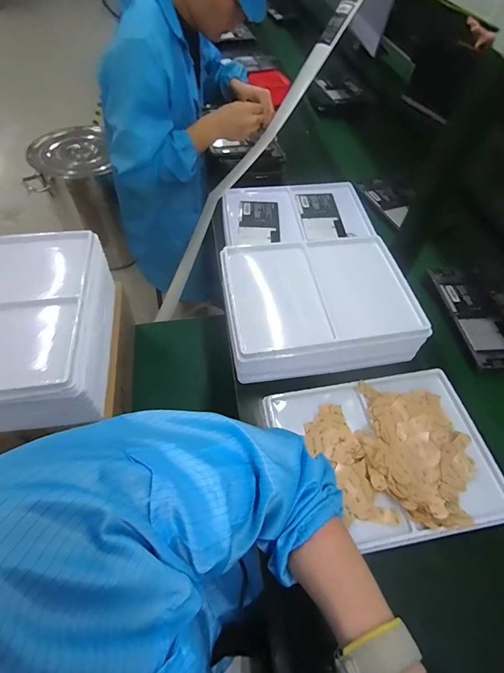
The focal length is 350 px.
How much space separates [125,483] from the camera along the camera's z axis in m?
0.20

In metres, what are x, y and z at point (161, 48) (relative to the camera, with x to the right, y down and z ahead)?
(-0.185, -0.588, 0.706)

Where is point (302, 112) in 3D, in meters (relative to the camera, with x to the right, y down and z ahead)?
(0.181, -0.804, 1.244)

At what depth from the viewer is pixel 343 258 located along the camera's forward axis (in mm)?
675

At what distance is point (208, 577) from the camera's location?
0.47 m

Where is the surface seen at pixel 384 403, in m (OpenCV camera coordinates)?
(0.221, 0.111, 0.576)

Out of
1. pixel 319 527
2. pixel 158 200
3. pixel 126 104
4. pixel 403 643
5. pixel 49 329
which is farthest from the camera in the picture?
pixel 158 200

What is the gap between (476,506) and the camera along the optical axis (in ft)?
1.64

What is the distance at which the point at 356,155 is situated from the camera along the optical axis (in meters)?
1.34

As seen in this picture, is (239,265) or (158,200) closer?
(239,265)

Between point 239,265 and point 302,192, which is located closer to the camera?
point 239,265

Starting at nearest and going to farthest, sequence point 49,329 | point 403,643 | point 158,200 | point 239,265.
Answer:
point 403,643, point 49,329, point 239,265, point 158,200

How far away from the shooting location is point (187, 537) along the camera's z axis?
8.87 inches

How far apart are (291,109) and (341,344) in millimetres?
571

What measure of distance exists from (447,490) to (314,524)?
11.99 inches

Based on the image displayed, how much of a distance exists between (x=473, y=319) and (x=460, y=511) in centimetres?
38.0

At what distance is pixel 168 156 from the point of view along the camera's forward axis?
811mm

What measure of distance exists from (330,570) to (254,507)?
0.267 ft

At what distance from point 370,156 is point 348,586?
1435 mm

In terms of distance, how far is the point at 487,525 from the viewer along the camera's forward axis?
0.49m

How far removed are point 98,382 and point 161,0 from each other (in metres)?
0.76

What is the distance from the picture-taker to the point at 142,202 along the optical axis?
3.041 feet
